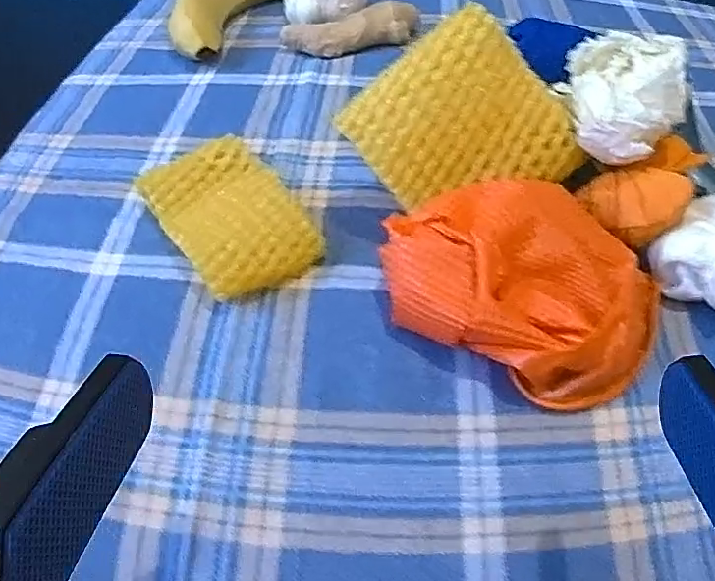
**Question:** Find out if the spot at (323,207) is farther than 30 in from the camera
**Answer:** no

**Question:** Find out if the spot at (589,568) is farther than 4.4 in from the camera
**Answer:** yes

**Question:** Find out if the spot at (452,521) is farther than 5 in from the camera
**Answer:** yes

**Question:** Find out if the spot at (328,54) is farther than 8 in from the camera
**Answer:** yes

**Question:** Find out if the spot at (51,571) is farther than 2 in from the camera
**Answer:** yes

**Question:** Find out if the spot at (675,469) is farther than 5 in from the camera
**Answer:** yes

**Question:** what's the real distance the spot at (589,568) to the spot at (675,469)
Answer in inches. Round it.
**Answer:** 2

